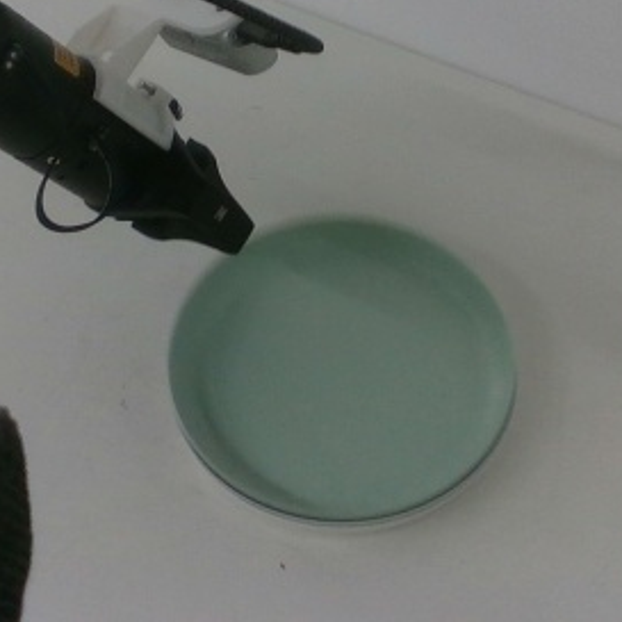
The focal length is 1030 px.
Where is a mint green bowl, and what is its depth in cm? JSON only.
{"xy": [342, 374], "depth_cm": 57.0}
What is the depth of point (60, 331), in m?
0.615
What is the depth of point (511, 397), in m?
0.542
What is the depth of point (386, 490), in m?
0.521
